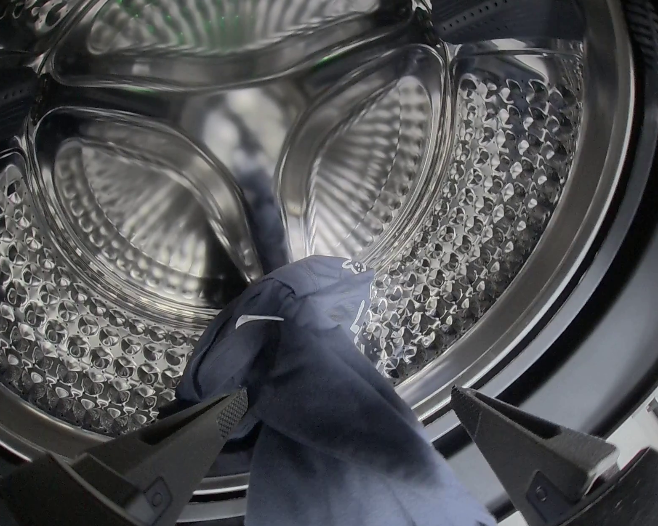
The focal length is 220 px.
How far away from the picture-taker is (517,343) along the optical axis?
91 mm

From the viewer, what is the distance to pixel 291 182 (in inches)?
8.32

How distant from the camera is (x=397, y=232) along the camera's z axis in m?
0.329

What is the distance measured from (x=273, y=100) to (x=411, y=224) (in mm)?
247

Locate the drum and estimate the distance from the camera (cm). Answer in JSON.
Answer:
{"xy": [151, 185], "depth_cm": 17.9}

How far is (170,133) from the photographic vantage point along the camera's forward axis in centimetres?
15.5

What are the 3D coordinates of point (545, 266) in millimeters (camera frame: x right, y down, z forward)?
(137, 0, 100)

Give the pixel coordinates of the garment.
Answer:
(320,363)

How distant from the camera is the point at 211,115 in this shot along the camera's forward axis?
15.8cm

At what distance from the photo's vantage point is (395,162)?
0.279 meters

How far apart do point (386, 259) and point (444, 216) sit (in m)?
0.107

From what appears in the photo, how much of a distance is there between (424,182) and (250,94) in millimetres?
252

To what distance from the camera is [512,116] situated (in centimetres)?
15.9

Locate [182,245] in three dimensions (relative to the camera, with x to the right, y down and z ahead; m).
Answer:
(-0.164, -0.022, 0.222)

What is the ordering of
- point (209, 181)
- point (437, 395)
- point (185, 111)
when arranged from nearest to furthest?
point (437, 395)
point (185, 111)
point (209, 181)

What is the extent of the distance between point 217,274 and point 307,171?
0.161 meters

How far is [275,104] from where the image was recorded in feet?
0.548

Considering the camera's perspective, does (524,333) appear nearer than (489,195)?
Yes

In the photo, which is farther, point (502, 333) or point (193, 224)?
point (193, 224)
